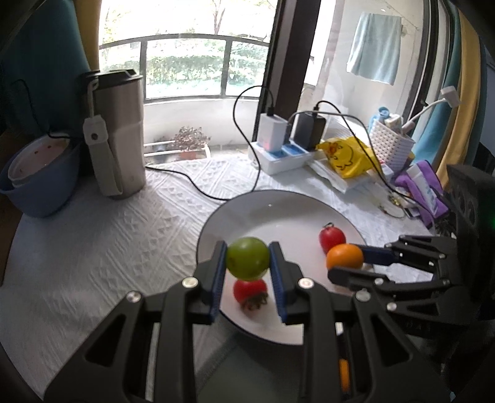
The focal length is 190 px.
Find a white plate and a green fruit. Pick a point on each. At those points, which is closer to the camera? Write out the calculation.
White plate: pixel (289, 219), depth: about 21.6 cm
Green fruit: pixel (248, 255), depth: about 11.0 cm
Depths: 11.0 < 21.6
Closer to the camera: green fruit
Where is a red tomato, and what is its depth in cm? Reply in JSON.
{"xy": [332, 235], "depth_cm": 18.1}
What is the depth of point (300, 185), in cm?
29.8
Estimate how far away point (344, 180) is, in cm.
29.0
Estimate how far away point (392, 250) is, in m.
0.14
